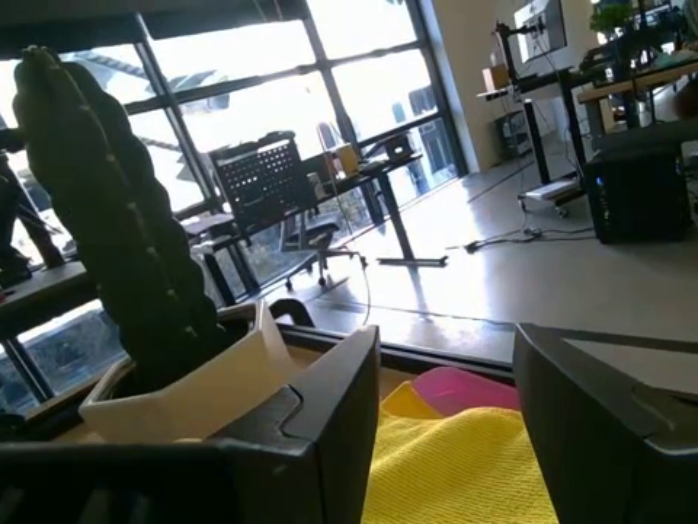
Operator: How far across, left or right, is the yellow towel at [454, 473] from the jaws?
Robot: Right: 0.013 m
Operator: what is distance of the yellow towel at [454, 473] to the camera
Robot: ~0.227 m
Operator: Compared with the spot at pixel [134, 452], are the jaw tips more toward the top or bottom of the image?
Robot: Top
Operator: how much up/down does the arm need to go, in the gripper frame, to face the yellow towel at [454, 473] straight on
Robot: Down: 0.119 m
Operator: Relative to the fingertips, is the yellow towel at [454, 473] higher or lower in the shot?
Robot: Lower
